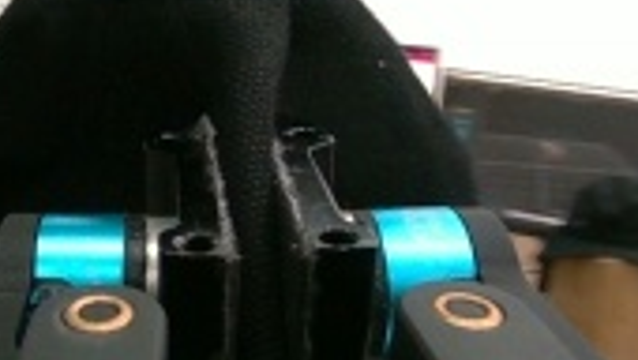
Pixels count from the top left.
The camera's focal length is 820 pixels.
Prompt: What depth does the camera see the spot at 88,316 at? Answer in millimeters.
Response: The spot at 88,316 appears at a camera distance of 70 millimeters.

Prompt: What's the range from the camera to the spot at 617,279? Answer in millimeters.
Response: From the viewpoint of this photo, the spot at 617,279 is 1407 millimeters away.

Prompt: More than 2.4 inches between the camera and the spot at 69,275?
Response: yes

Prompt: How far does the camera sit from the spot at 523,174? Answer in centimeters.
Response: The spot at 523,174 is at a depth of 182.0 centimeters.

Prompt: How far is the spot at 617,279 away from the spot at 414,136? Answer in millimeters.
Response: The Euclidean distance from the spot at 617,279 to the spot at 414,136 measures 1337 millimeters.

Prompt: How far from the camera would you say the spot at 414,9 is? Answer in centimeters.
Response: Looking through the camera, the spot at 414,9 is about 295.9 centimeters away.

